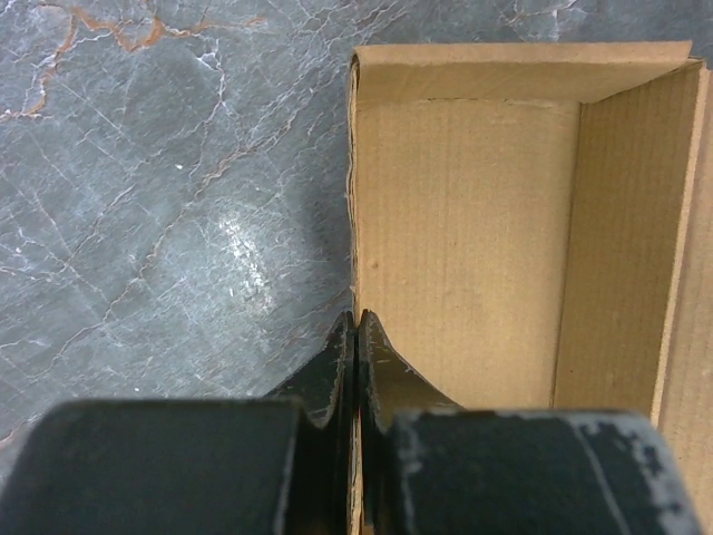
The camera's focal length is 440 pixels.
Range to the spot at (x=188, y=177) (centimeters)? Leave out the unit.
16.1
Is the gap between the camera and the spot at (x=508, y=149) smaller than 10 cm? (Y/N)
N
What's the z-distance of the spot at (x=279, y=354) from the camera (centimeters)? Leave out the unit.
17.9
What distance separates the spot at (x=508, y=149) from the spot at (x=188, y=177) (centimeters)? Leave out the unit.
12.0
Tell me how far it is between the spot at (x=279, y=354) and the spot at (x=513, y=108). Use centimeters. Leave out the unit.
13.2
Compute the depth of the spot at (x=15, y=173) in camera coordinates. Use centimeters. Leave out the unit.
15.6
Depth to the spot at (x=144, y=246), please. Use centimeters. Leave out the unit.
16.5
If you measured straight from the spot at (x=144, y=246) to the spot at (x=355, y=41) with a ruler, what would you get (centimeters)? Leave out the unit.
10.9
